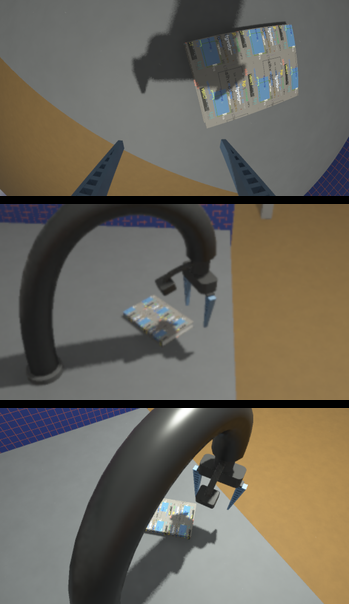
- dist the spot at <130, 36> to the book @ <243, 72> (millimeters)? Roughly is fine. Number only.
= 156
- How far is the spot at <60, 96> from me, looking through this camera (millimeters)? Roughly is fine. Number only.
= 203
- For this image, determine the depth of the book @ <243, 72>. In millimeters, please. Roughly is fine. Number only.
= 185
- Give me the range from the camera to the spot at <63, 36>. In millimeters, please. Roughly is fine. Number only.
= 175
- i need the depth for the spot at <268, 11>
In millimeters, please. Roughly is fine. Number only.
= 176
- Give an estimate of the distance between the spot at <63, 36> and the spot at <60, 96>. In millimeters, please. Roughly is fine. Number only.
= 98
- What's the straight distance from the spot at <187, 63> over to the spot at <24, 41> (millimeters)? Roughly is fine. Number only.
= 299
